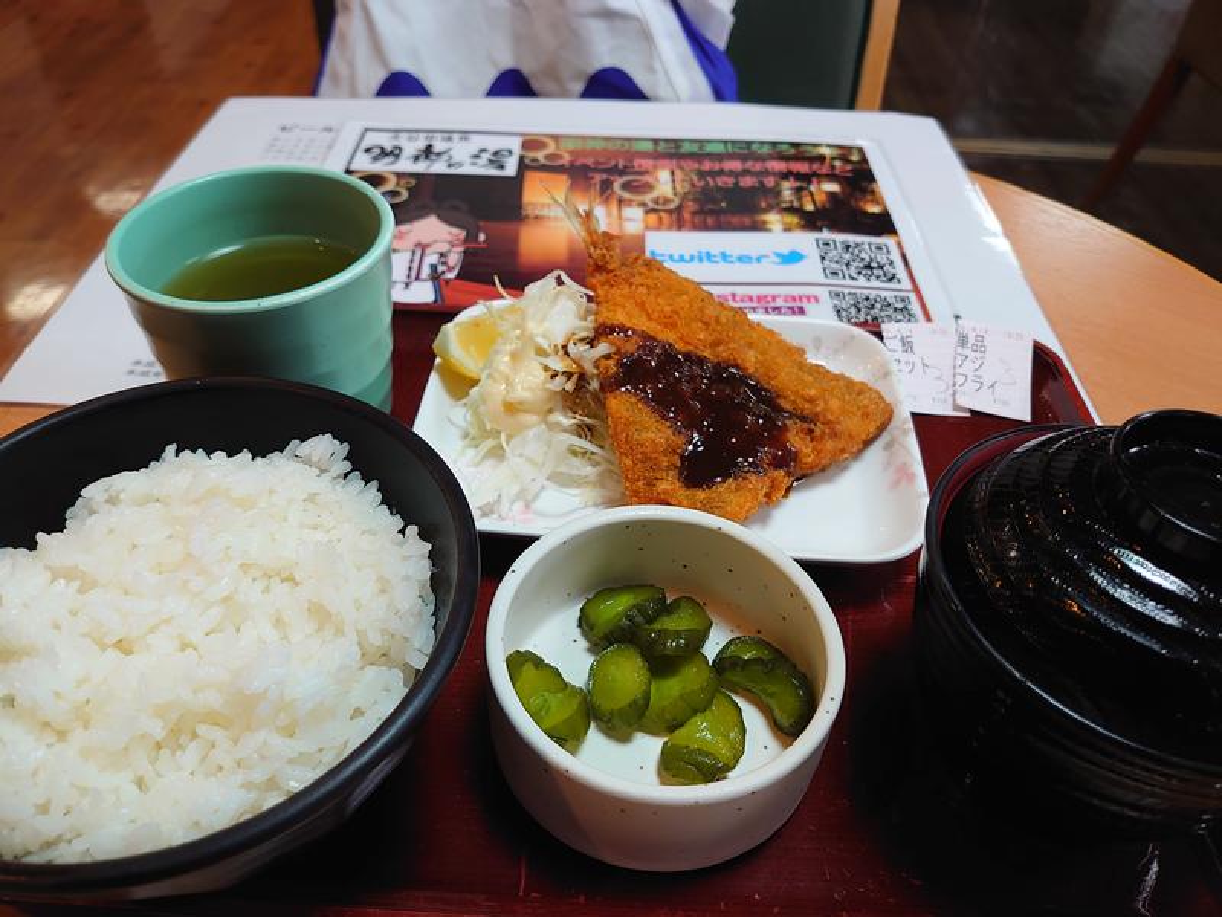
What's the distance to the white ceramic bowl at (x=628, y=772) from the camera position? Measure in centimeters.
29.1 cm.
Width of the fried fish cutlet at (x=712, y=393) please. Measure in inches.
2.6 in.
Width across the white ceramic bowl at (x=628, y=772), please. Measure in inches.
3.5 in.
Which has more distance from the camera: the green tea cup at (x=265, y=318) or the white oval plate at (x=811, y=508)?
The white oval plate.
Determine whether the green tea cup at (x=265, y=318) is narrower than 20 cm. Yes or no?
Yes.
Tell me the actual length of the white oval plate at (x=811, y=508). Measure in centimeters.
15.6 cm.
